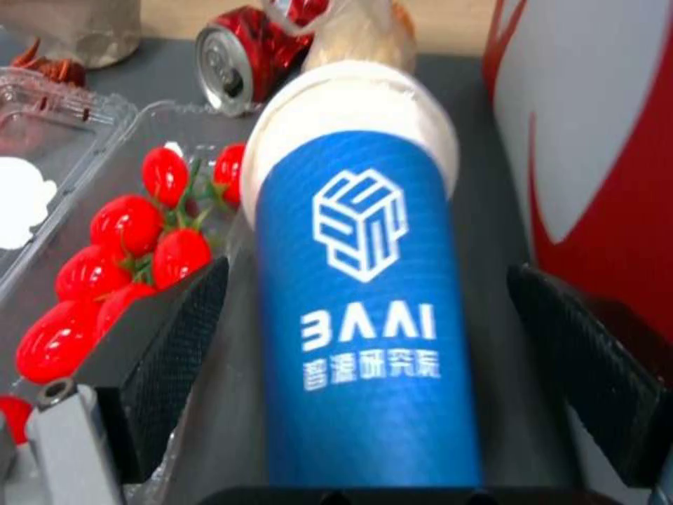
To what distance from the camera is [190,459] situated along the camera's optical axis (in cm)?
13.3

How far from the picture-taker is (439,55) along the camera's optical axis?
339 mm

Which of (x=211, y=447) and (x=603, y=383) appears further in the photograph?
(x=211, y=447)

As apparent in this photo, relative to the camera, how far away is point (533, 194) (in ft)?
0.516

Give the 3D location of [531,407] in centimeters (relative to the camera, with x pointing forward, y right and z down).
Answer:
(13.8, 8.0, 4.7)

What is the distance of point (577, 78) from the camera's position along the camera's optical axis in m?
0.123

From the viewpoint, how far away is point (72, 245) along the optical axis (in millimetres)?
185

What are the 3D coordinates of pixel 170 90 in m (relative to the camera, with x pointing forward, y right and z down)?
(0.318, -0.156, -0.115)

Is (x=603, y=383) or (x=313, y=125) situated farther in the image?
(x=313, y=125)

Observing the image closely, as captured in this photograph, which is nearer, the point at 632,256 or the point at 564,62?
the point at 632,256

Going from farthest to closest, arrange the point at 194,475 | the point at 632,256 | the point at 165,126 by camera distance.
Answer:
the point at 165,126
the point at 194,475
the point at 632,256

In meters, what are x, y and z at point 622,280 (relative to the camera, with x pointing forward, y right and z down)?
(0.100, 0.085, 0.006)

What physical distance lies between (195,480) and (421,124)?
12.8 cm

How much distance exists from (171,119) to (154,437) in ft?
0.700

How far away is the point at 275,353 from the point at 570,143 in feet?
0.399

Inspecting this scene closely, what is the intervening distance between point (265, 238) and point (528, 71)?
0.478 feet

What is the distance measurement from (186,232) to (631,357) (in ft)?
0.524

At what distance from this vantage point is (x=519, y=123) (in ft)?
0.583

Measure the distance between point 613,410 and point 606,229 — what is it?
5.1 centimetres

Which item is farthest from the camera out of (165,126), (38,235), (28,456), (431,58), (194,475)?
(431,58)

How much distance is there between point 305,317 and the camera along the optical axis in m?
0.089

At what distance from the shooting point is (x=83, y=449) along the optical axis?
58mm

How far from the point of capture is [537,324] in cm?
10.4
